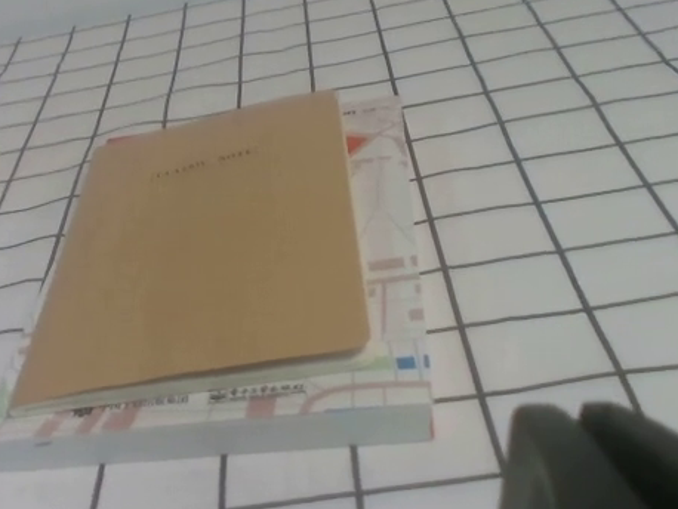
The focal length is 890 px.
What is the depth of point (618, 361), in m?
0.324
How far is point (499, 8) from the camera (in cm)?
59.4
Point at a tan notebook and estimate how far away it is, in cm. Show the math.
Position in the image: (210, 258)
Endpoints: (55, 273), (352, 220)
Span in pixels = sqrt((352 - 55)^2 + (273 - 220)^2) = 302 px
Physical span: about 13.9 cm
Distance from the camera = focal length * physical span / span in pixels = 890 * 13.9 / 302 = 41.0 cm
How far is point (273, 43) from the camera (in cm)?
63.5
